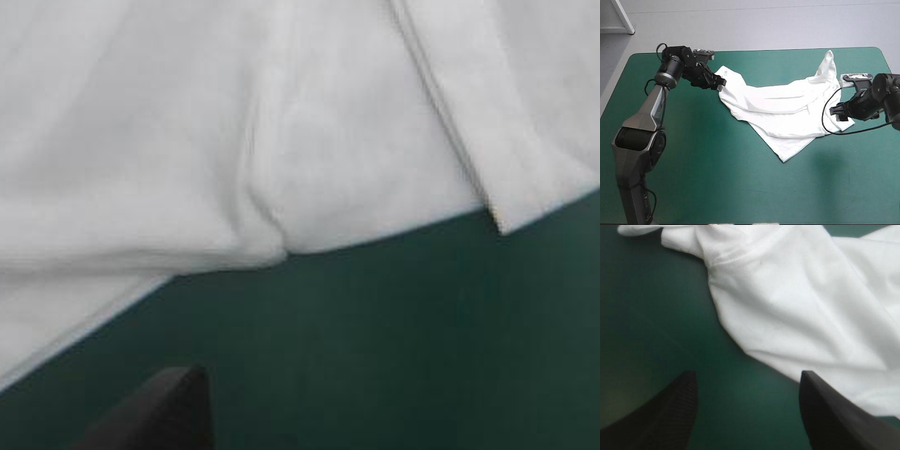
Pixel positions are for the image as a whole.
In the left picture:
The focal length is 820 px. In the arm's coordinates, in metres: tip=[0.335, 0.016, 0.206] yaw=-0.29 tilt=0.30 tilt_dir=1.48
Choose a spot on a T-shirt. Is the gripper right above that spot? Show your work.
T-shirt: pixel (537, 82)
Going straight down, the gripper lands at: (430, 284)
Offset right in the picture ~ 0.030 m
Offset up in the picture ~ 0.062 m
Picture right, in the arm's axes = (cos(yaw), sin(yaw)) = (cos(-0.29), sin(-0.29)) = (0.958, -0.286)
Picture up, in the arm's axes = (-sin(yaw), cos(yaw)) = (0.286, 0.958)
Move = offset right * picture right + offset up * picture up = 0.030 * (0.958, -0.286) + 0.062 * (0.286, 0.958) = (0.046, 0.051) m
Goal = tip + move = (0.335, 0.016) + (0.046, 0.051) = (0.381, 0.067) m
Distance to move = sqrt(0.046**2 + 0.051**2) = 0.069 m
Lined up (within 0.02 m)? 0.069 >= 0.02, so no
